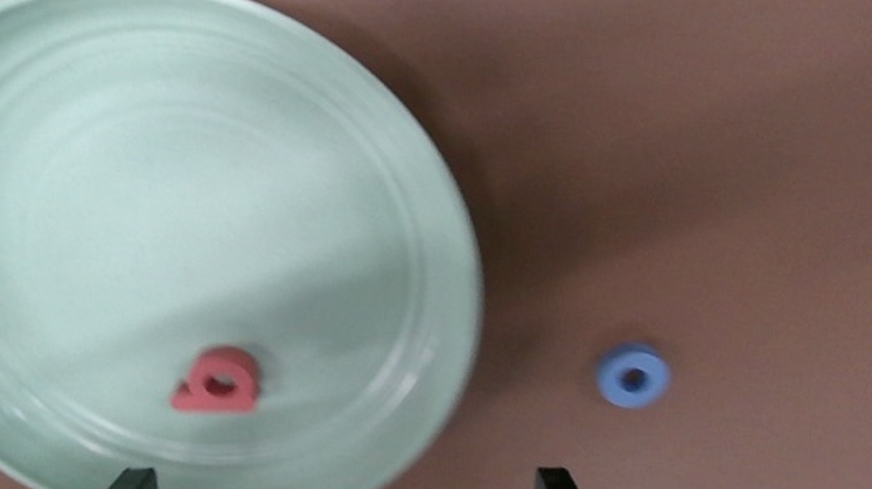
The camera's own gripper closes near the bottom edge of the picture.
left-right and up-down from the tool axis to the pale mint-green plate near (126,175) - 8cm to the left; 8cm up.
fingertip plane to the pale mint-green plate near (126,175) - 5cm.
